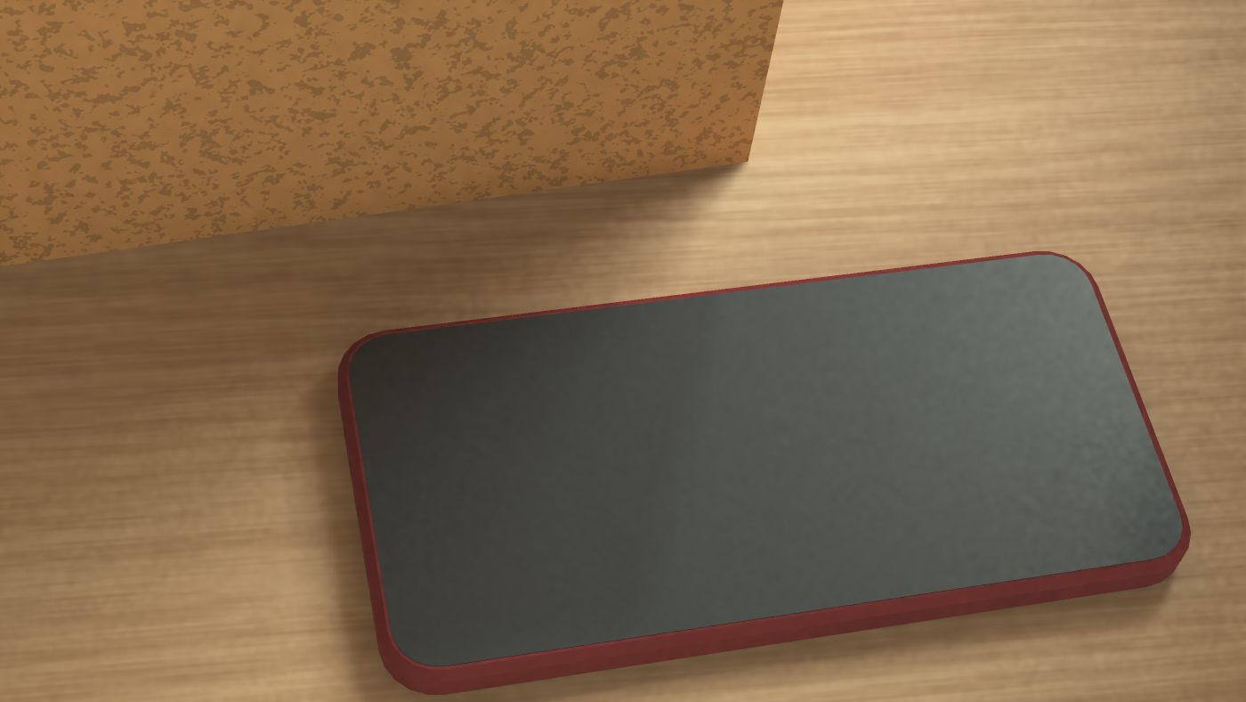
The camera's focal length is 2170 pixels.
<question>20 cm — is the point at x=1215, y=271 closer than that to the camera?</question>
<answer>No.</answer>
<question>70 cm — is the phone located at x=748, y=469 closer than that to the camera?</question>
<answer>Yes.</answer>
<question>20 cm — is the point at x=5, y=222 closer than that to the camera?</question>
<answer>No.</answer>
<question>20 cm — is the point at x=944, y=530 closer than that to the camera?</question>
<answer>No.</answer>
<question>91 cm — is the point at x=982, y=523 closer than that to the camera?</question>
<answer>Yes.</answer>
<question>70 cm — is the point at x=536, y=648 closer than that to the camera?</question>
<answer>Yes.</answer>
